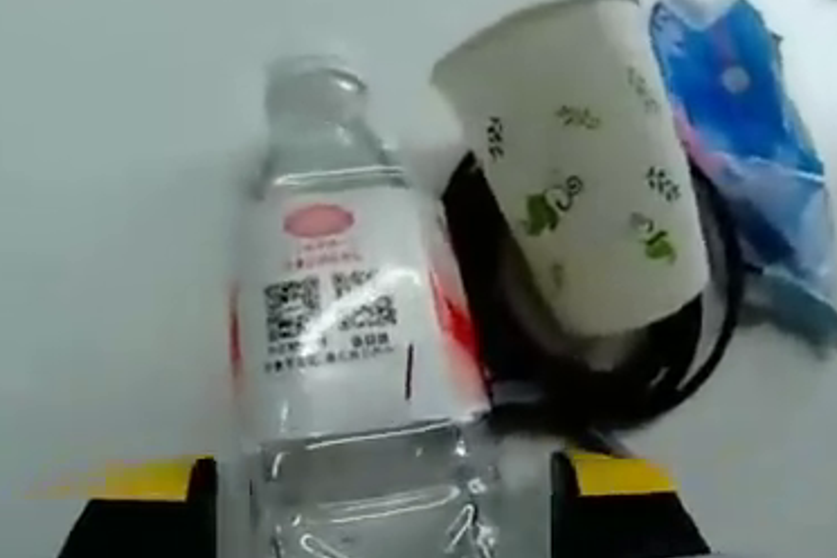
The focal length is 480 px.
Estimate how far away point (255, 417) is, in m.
0.087
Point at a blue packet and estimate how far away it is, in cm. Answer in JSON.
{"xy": [743, 131], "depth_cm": 15.7}
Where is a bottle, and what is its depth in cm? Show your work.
Pixel: (354, 345)
Endpoints: (236, 375), (476, 353)
Span in pixels = sqrt((476 - 236)^2 + (375 - 353)^2) = 241 px
Real span: about 4.8 cm
Depth = focal length * real span / span in pixels = 480 * 4.8 / 241 = 9.6 cm
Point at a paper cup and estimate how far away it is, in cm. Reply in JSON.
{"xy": [554, 91], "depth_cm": 9.7}
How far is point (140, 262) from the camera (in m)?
0.147
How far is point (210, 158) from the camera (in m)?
0.165
